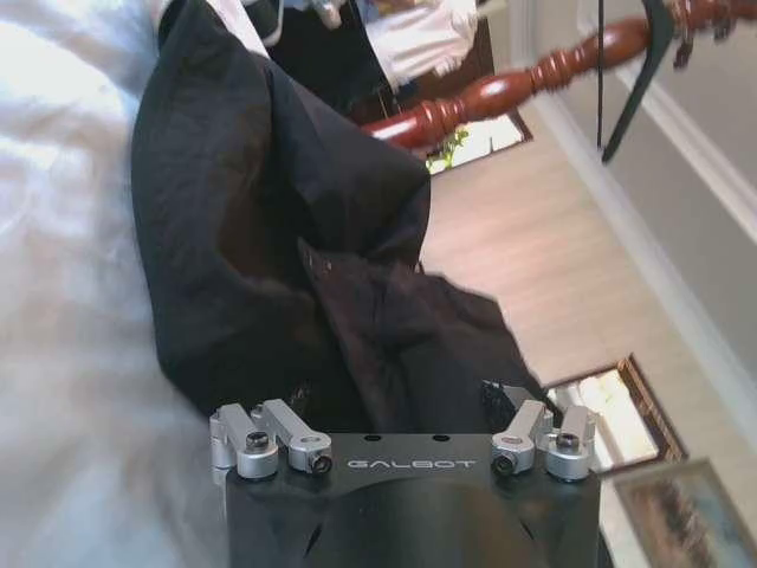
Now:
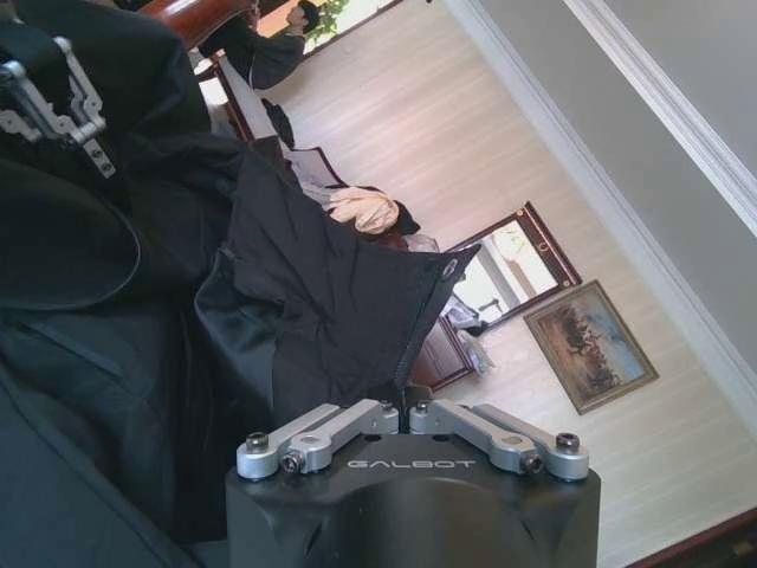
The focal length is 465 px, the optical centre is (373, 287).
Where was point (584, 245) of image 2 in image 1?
[694, 415]
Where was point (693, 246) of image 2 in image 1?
out of view
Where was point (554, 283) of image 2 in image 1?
[651, 451]
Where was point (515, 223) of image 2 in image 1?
[614, 374]
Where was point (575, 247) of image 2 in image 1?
[682, 415]
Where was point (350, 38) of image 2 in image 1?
[466, 169]
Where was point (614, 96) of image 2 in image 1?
[744, 264]
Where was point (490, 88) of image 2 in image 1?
[600, 233]
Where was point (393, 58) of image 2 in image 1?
[505, 191]
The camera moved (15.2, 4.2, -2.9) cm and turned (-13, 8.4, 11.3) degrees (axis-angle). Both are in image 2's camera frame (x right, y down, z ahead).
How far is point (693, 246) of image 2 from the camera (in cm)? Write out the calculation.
In image 1: out of view, so can't triangulate
Depth ≈ 303.5 cm
